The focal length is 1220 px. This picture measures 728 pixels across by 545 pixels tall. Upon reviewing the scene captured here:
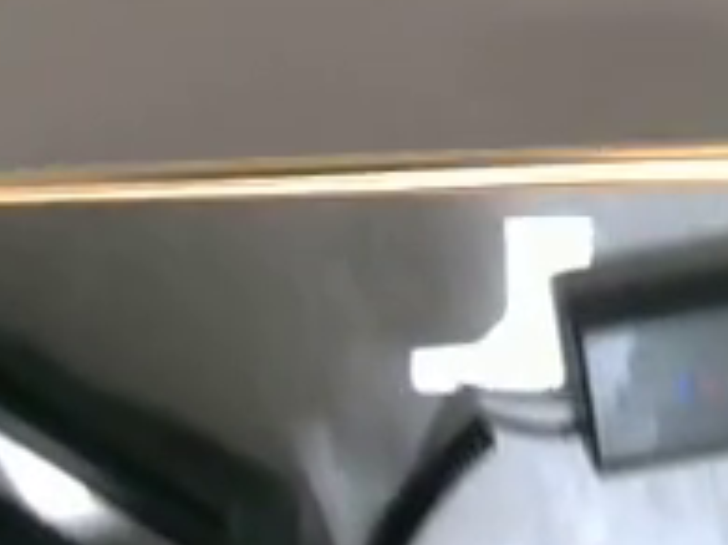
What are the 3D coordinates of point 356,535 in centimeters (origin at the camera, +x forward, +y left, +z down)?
(75.1, 0.6, 16.0)

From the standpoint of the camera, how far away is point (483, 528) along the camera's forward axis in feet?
2.464

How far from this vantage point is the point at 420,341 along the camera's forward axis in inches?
27.58

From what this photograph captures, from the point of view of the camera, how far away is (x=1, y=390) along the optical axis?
0.464 m

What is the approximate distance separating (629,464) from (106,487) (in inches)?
13.01

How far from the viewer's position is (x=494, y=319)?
27.43 inches

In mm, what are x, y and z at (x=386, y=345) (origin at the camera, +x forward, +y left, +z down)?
(701, -11, 41)

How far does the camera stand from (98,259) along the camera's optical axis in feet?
2.204

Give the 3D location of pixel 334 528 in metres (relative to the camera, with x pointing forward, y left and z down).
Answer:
(0.748, 0.020, 0.156)

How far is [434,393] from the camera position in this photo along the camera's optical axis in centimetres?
71.4

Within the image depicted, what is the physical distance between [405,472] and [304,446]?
0.205 ft

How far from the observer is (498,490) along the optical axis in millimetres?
742

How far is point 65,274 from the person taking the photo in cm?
67.4

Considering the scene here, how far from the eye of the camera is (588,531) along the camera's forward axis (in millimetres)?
754
